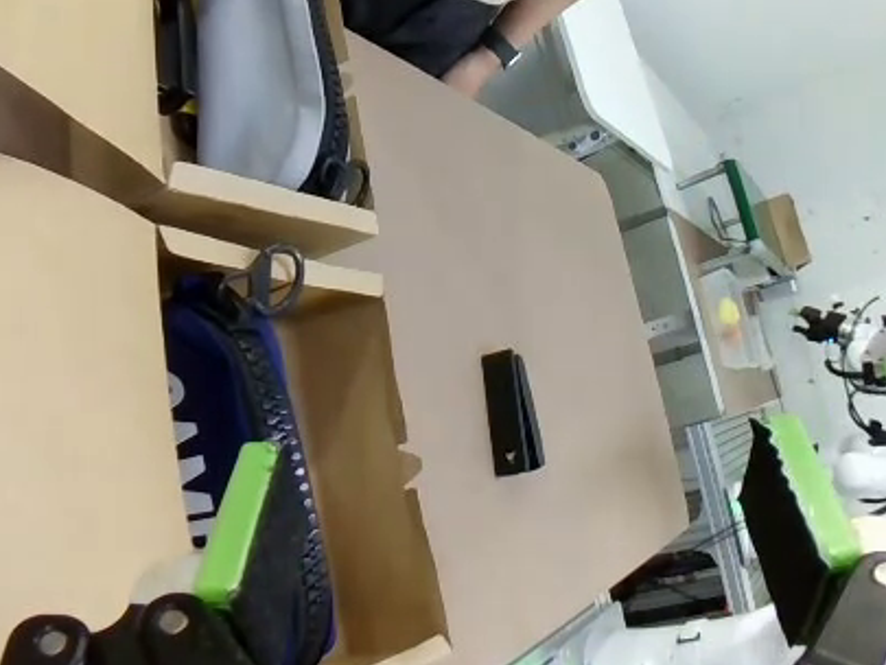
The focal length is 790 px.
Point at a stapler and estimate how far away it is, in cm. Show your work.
Pixel: (510, 407)
Opposite edges: (505, 351), (520, 473)
Size in pixels = √((520 - 505)² + (473 - 351)²) = 123 px
True size ≈ 11.8 cm
Distance from the camera = focal length · true size / size in pixels = 790 · 11.8 / 123 = 75.8 cm
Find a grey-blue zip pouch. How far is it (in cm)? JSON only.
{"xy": [267, 73], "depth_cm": 47.8}
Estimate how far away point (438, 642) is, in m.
0.437
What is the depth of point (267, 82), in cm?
47.7
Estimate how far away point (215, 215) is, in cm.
40.7
